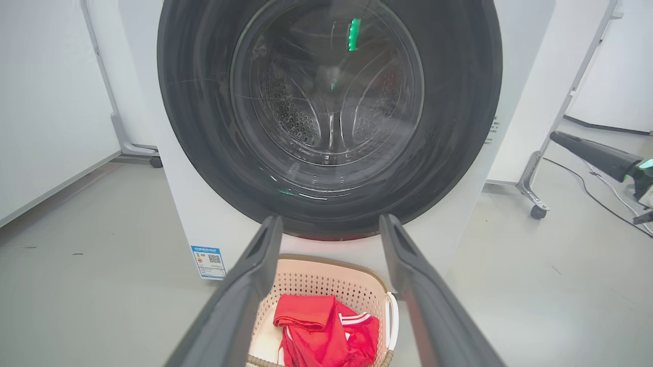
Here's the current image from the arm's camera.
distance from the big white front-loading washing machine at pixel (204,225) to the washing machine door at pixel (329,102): 34.3 centimetres
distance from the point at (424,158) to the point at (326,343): 36.5 centimetres
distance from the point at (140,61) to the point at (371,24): 32.2 centimetres
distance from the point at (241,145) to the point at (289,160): 8.4 centimetres
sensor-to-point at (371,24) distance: 33.6 centimetres
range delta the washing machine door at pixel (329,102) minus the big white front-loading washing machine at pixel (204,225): -8.5 centimetres
